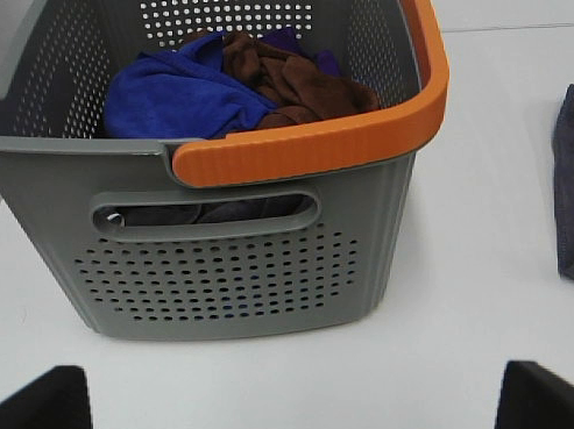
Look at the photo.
**Question:** Should the TCP slide left or right to align with the blue cloth at [185, 99]?
**Answer:** left

**Question:** Tell me the distance between the camera and the brown cloth at [296, 81].
**Answer:** 47.3 cm

**Question:** What left-right and up-down translation of the end effector aligns it with the brown cloth at [296, 81], leaving depth alone?
**Answer:** 0.8 cm to the right and 3.7 cm up

**Question:** In the end effector's frame, where vertically is the blue cloth at [185, 99] compared with the gripper's line of pointing?
**Answer:** 2.2 cm up

**Question:** How much more must the gripper move forward for its fingers to be level with the blue cloth at [185, 99]?
**Answer:** 39.5 cm

